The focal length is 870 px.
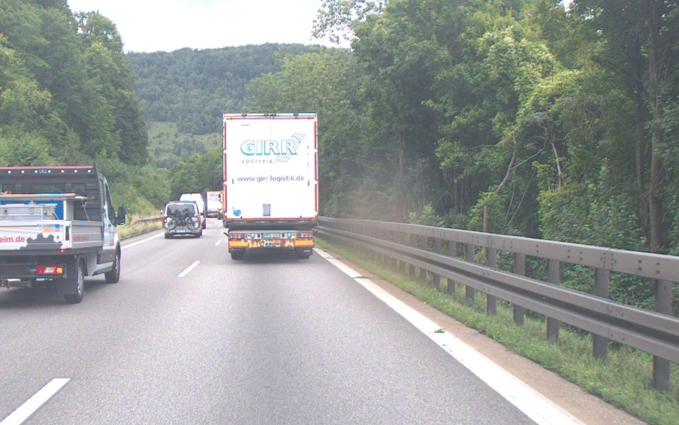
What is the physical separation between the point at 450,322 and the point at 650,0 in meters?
10.8

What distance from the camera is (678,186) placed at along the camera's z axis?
1696 cm

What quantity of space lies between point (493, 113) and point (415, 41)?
4.82 m

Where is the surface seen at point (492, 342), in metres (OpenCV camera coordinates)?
(1.78, 1.45, 10.35)

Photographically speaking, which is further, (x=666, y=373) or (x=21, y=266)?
(x=21, y=266)

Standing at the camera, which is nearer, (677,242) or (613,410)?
(613,410)

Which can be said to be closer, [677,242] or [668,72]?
[677,242]

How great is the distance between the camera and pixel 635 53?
1968 cm

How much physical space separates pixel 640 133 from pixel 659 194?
94.6 inches

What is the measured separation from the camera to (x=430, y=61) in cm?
3382

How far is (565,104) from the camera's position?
89.1ft

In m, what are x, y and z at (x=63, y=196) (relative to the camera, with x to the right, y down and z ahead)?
(-4.49, -0.25, 13.95)

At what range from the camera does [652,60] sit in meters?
18.5

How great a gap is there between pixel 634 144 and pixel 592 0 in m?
4.76

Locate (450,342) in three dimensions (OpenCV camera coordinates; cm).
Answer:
(128, 143, 1022)

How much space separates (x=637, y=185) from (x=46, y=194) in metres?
13.7

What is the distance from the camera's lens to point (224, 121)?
22.4 m

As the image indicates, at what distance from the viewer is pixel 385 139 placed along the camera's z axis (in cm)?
5137

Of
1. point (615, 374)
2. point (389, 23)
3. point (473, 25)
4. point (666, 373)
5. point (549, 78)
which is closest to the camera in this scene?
point (666, 373)

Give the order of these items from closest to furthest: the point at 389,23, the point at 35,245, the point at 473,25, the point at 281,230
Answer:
the point at 35,245, the point at 281,230, the point at 473,25, the point at 389,23

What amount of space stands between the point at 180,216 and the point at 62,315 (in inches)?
1293

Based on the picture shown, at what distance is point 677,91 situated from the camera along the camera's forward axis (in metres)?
17.2

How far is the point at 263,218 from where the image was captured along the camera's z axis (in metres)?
22.9
